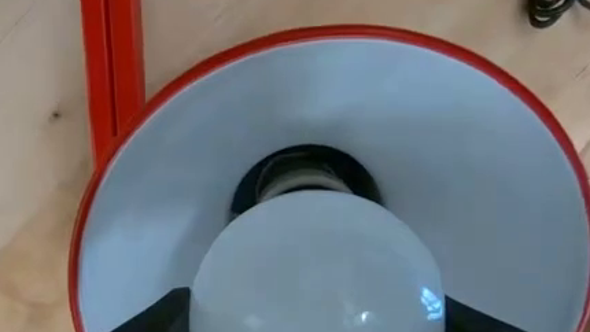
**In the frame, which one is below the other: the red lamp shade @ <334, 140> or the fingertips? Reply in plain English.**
The fingertips appear below the red lamp shade @ <334, 140> in the frame.

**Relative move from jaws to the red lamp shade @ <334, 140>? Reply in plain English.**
That's 0.2 inches right, 1.5 inches up and 0.2 inches forward.

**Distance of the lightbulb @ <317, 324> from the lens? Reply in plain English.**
3.5 inches, roughly.

